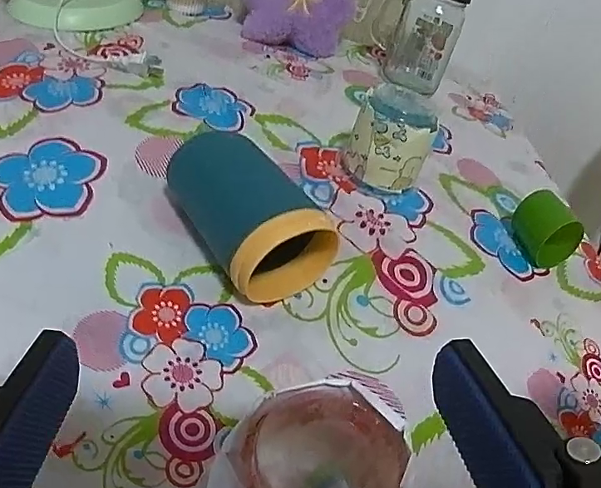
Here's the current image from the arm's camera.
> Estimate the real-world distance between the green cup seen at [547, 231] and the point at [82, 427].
It's about 355 mm.
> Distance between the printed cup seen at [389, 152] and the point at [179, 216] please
approx 170 mm
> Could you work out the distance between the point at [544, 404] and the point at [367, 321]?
The distance is about 133 mm.
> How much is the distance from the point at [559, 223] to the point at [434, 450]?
Somewhere around 222 mm.
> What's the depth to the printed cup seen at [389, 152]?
Around 392 mm.
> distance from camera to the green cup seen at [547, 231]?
Looks like 380 mm.
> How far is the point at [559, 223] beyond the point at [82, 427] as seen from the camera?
by 167 mm
